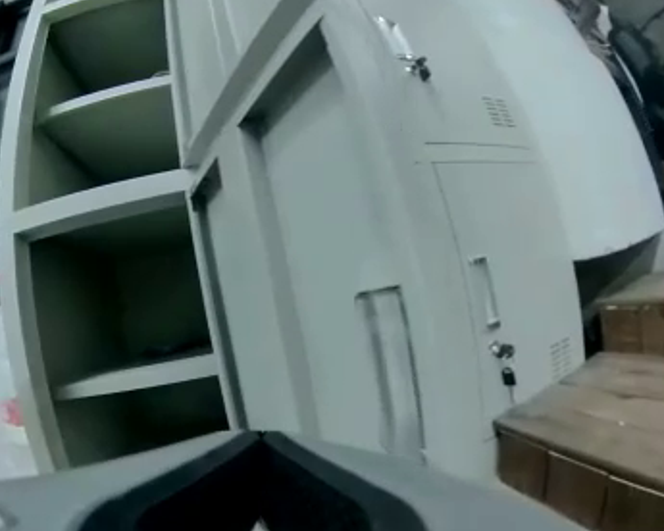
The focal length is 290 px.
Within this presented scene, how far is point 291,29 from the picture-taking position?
0.589ft

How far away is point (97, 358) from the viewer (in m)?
0.39

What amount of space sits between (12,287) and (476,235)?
2.091 feet

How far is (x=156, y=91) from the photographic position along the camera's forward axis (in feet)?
1.28

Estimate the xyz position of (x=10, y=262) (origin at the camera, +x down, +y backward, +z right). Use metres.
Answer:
(-0.012, -0.229, -0.399)

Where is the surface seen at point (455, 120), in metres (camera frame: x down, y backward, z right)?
(-0.234, -0.455, 0.207)

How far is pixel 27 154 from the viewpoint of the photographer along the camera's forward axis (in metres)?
0.27

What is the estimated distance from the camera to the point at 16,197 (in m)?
0.24

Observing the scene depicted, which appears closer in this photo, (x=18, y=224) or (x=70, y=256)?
(x=18, y=224)

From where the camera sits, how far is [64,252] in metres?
0.35

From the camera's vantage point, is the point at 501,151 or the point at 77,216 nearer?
the point at 77,216

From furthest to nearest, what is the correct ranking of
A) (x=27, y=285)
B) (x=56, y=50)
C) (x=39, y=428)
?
(x=56, y=50) > (x=27, y=285) > (x=39, y=428)

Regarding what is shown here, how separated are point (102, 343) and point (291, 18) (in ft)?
1.90

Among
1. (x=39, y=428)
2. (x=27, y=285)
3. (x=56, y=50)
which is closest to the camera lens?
(x=39, y=428)

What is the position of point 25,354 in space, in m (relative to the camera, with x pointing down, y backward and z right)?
(0.106, -0.219, -0.363)

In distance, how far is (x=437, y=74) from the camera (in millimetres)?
460

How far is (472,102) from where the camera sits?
0.48m

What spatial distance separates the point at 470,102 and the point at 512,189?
6.42 inches

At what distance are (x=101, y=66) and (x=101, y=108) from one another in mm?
289

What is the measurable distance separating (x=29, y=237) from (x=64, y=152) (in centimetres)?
26.8

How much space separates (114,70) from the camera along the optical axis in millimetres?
511

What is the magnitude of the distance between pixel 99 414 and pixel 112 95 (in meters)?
0.54
